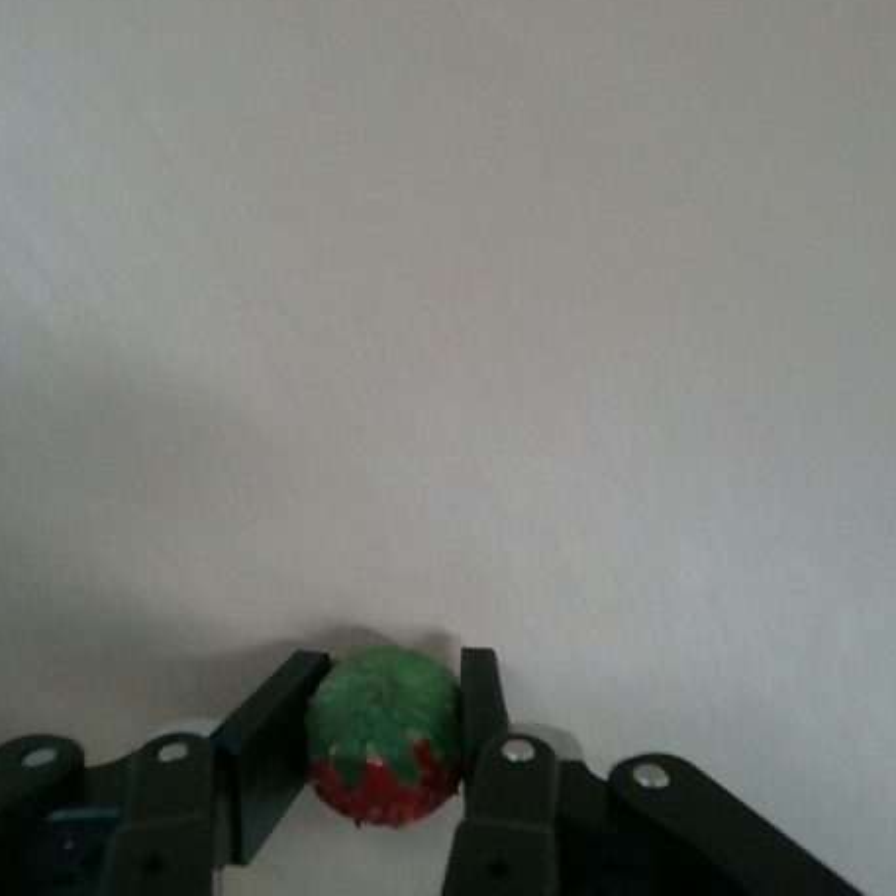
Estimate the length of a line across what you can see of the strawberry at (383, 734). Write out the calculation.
True size ≈ 3.1 cm
Edge pixels: (383, 647), (383, 824)
Size in pixels = 824 − 647 = 177 px
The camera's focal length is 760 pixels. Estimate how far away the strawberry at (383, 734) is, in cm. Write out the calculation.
Distance = focal length × true size ÷ size in pixels = 760 × 3.1 ÷ 177 = 13.3 cm
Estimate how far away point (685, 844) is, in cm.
9.6
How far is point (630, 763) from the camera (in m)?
0.114
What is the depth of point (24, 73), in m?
0.154
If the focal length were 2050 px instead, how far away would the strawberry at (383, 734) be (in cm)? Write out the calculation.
Distance = focal length × true size ÷ size in pixels = 2050 × 3.1 ÷ 177 = 35.9 cm
